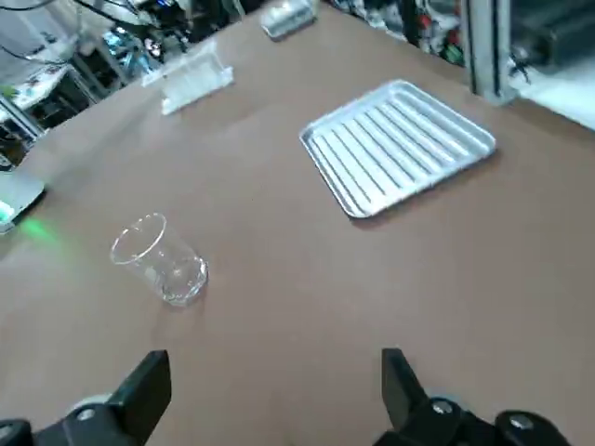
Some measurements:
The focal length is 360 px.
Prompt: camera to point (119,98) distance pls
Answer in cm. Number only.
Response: 148.6

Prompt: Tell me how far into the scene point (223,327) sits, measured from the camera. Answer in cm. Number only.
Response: 40.9

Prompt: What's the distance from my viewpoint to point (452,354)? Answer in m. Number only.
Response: 0.295

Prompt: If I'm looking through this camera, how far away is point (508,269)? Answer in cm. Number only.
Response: 32.6

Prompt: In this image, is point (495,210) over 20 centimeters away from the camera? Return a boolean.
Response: True

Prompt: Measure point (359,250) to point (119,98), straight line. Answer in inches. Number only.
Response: 57.4

